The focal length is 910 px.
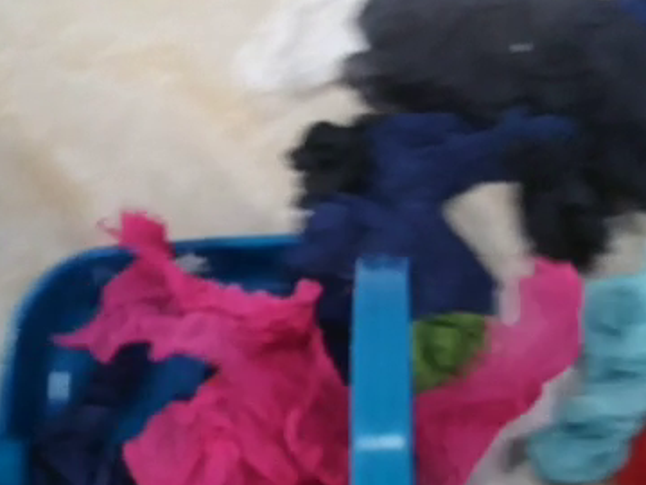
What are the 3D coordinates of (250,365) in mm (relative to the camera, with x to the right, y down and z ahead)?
(-15, 25, 185)

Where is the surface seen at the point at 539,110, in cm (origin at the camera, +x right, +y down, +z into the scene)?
(5.9, -3.6, 24.4)

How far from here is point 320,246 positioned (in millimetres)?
233

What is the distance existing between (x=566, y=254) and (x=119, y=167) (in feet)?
0.44

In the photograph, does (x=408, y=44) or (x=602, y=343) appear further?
(x=408, y=44)

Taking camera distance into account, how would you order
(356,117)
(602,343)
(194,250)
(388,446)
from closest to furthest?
(388,446), (602,343), (194,250), (356,117)

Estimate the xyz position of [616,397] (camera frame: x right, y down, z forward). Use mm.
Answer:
(72, 38, 216)

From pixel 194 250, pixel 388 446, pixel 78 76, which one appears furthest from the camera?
pixel 78 76

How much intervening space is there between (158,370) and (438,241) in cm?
8.1

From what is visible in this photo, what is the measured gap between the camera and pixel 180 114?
0.28 m

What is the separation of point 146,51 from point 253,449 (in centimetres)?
15.5

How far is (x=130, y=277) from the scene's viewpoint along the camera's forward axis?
0.21 m

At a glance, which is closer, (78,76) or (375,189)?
(375,189)

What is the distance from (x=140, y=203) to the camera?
269 mm

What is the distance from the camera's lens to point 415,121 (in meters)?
0.25

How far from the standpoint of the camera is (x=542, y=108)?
0.801ft

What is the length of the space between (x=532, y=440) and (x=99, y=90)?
6.64 inches

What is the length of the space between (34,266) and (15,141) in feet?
0.14

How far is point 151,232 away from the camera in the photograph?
208mm

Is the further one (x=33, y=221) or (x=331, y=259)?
(x=33, y=221)

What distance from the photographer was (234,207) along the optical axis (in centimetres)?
26.4

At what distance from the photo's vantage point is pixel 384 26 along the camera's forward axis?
0.26 metres
